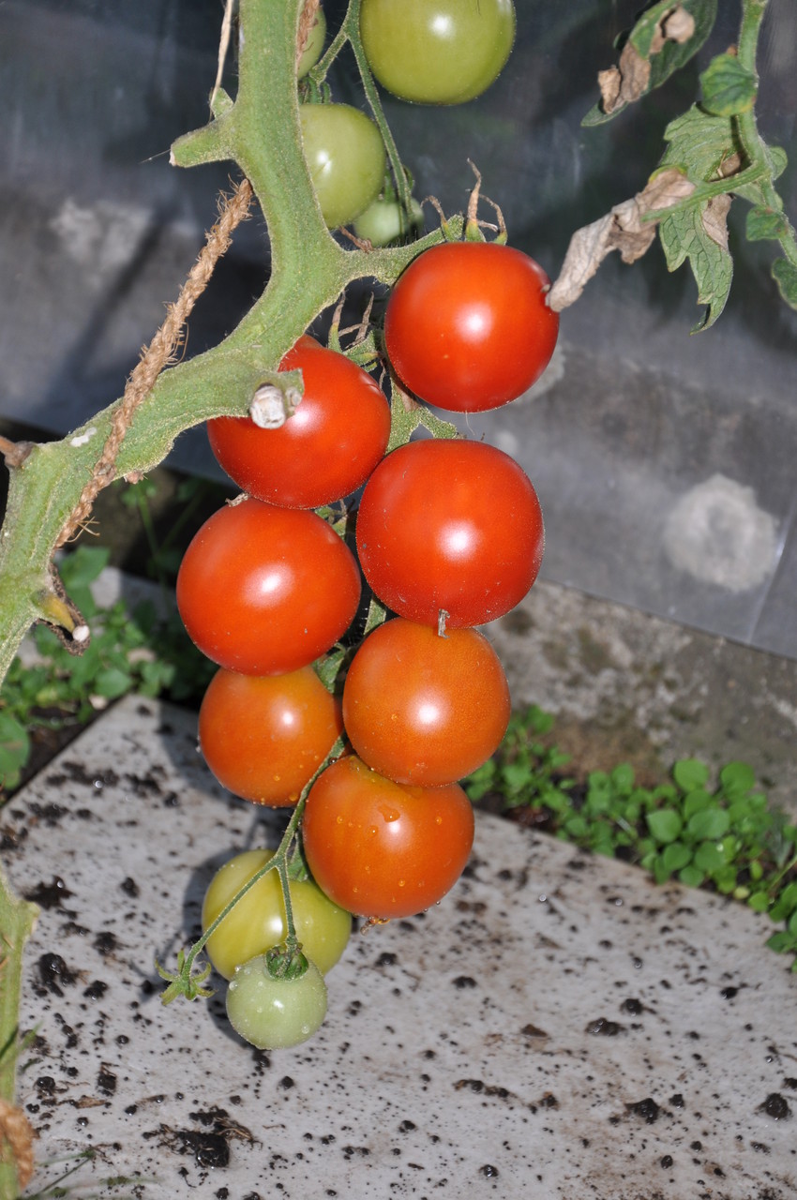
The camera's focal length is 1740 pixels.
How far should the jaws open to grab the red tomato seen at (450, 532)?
1.5 in
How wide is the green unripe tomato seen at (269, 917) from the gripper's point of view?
1.2 in
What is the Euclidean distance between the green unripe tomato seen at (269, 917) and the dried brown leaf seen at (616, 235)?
7.0 in
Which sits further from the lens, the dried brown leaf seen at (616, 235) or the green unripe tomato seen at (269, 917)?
the green unripe tomato
